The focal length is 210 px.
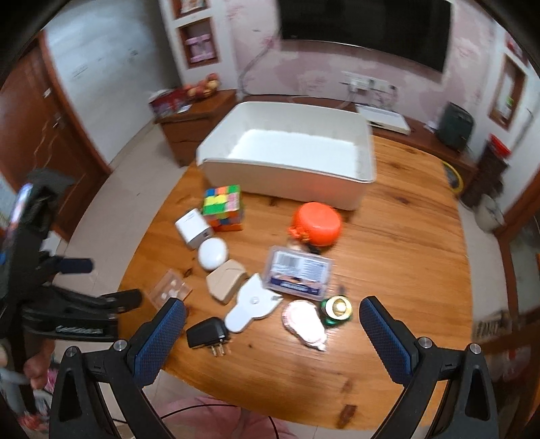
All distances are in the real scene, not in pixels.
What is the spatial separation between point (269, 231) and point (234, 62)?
137.6 centimetres

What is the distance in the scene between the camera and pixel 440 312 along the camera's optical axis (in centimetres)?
24.4

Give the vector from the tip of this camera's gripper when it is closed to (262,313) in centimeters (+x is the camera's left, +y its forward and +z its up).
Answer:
(1.5, 13.3, -6.2)

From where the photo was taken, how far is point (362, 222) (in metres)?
0.340

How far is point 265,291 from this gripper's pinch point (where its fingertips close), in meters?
0.152

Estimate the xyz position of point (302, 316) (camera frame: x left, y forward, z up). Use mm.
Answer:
(-38, 258, -101)

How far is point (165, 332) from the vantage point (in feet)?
0.278

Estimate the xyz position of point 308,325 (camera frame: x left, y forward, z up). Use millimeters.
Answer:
(-47, 251, -111)

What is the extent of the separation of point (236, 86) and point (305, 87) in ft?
1.607

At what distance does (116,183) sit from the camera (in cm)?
152.4

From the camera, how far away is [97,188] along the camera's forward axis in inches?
60.26

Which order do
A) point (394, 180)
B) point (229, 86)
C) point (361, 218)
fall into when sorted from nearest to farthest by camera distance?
point (361, 218) → point (394, 180) → point (229, 86)

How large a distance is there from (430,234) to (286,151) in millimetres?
355

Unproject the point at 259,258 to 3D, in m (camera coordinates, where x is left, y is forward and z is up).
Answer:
(0.021, 0.321, -0.030)

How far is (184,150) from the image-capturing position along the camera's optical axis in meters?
1.314

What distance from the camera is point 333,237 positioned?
0.291 meters

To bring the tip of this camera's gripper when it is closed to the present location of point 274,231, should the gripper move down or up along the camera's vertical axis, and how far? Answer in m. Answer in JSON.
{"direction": "up", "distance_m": 0.050}

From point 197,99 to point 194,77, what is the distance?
0.885 ft

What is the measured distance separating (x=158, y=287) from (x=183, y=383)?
0.788 m

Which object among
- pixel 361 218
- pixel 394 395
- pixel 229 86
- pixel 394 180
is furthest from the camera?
pixel 229 86

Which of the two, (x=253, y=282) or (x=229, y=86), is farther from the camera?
(x=229, y=86)

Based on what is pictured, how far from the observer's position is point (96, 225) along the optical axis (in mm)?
1288

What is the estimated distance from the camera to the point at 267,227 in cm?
34.9

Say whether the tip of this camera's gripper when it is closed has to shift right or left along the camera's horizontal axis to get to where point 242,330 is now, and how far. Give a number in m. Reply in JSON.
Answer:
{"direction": "left", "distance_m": 0.042}

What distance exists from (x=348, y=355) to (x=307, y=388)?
0.072 metres

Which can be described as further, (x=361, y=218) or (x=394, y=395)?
(x=361, y=218)
